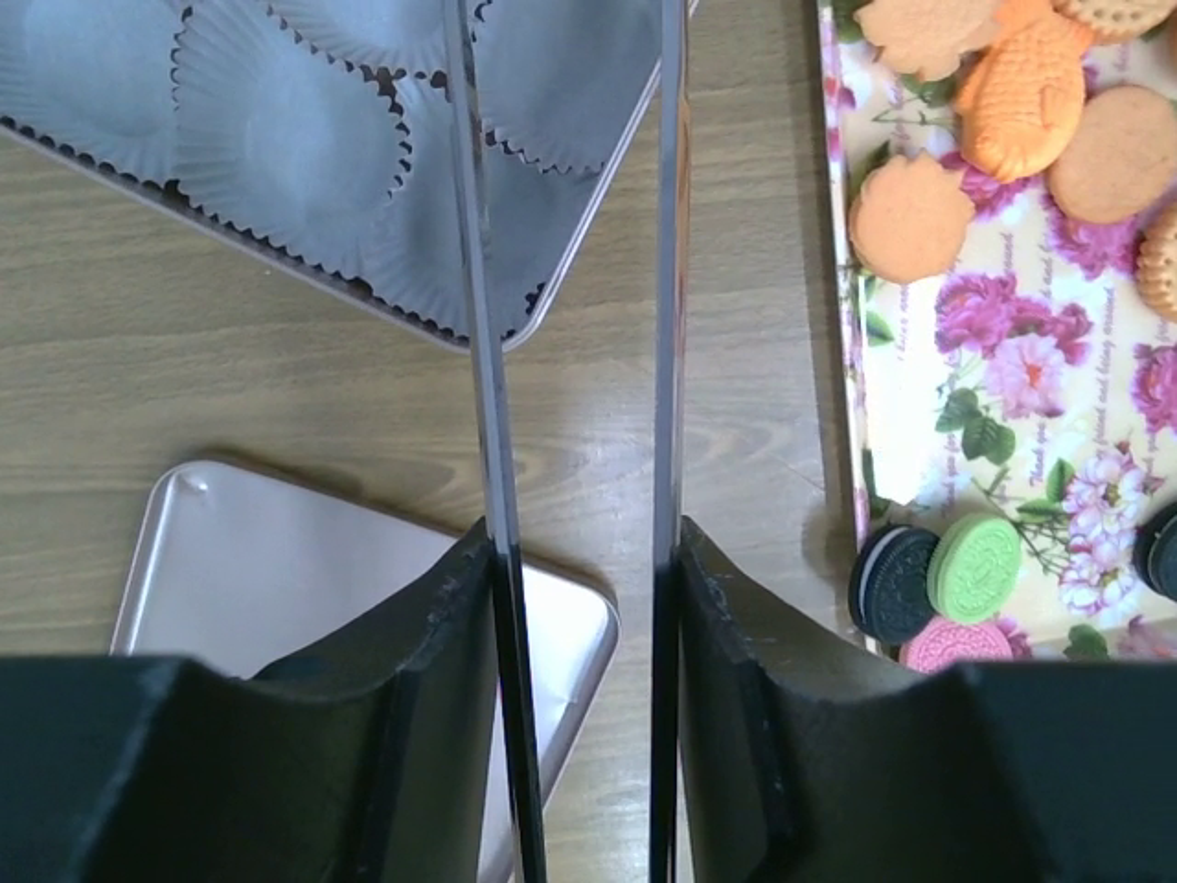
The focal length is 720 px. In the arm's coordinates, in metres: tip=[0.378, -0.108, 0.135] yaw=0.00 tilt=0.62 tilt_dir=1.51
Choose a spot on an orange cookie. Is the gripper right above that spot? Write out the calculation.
Orange cookie: at (913, 210)
Going straight down, the gripper lands at: (576, 408)
Error right in the image ≈ 0.111 m
Error up in the image ≈ 0.069 m
Image right, in the arm's axes = (cos(yaw), sin(yaw)) = (cos(0.00), sin(0.00)) = (1.000, 0.000)
Image up, in the arm's axes = (-sin(yaw), cos(yaw)) = (0.000, 1.000)
Move = error right × image right + error up × image up = 0.111 × (1.000, 0.000) + 0.069 × (0.000, 1.000) = (0.111, 0.069) m
New position = tip + move = (0.378, -0.108) + (0.111, 0.069) = (0.489, -0.039) m
Distance to move = √(0.111² + 0.069²) = 0.131 m
Lined up (within 0.02 m)? 0.131 ≥ 0.02, so no
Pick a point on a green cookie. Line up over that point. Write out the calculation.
Green cookie: at (979, 552)
Going straight down, the gripper lands at: (576, 408)
Error right in the image ≈ 0.152 m
Error up in the image ≈ -0.055 m
Image right, in the arm's axes = (cos(yaw), sin(yaw)) = (cos(0.00), sin(0.00)) = (1.000, 0.000)
Image up, in the arm's axes = (-sin(yaw), cos(yaw)) = (0.000, 1.000)
Move = error right × image right + error up × image up = 0.152 × (1.000, 0.000) + (-0.055) × (0.000, 1.000) = (0.152, -0.055) m
New position = tip + move = (0.378, -0.108) + (0.152, -0.055) = (0.530, -0.163) m
Distance to move = √(0.152² + (-0.055)²) = 0.162 m
Lined up already (within 0.02 m)? 0.162 ≥ 0.02, so no
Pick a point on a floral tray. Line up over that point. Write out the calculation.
Floral tray: at (1012, 381)
Going straight down, the gripper lands at: (576, 408)
Error right in the image ≈ 0.164 m
Error up in the image ≈ 0.008 m
Image right, in the arm's axes = (cos(yaw), sin(yaw)) = (cos(0.00), sin(0.00)) = (1.000, 0.000)
Image up, in the arm's axes = (-sin(yaw), cos(yaw)) = (0.000, 1.000)
Move = error right × image right + error up × image up = 0.164 × (1.000, 0.000) + 0.008 × (0.000, 1.000) = (0.164, 0.008) m
New position = tip + move = (0.378, -0.108) + (0.164, 0.008) = (0.542, -0.100) m
Distance to move = √(0.164² + 0.008²) = 0.164 m
Lined up already (within 0.02 m)? 0.164 ≥ 0.02, so no
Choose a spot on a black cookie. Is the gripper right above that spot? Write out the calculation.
Black cookie: at (892, 611)
Going straight down, the gripper lands at: (576, 408)
Error right in the image ≈ 0.116 m
Error up in the image ≈ -0.074 m
Image right, in the arm's axes = (cos(yaw), sin(yaw)) = (cos(0.00), sin(0.00)) = (1.000, 0.000)
Image up, in the arm's axes = (-sin(yaw), cos(yaw)) = (0.000, 1.000)
Move = error right × image right + error up × image up = 0.116 × (1.000, 0.000) + (-0.074) × (0.000, 1.000) = (0.116, -0.074) m
New position = tip + move = (0.378, -0.108) + (0.116, -0.074) = (0.494, -0.182) m
Distance to move = √(0.116² + (-0.074)²) = 0.138 m
Lined up (within 0.02 m)? 0.138 ≥ 0.02, so no
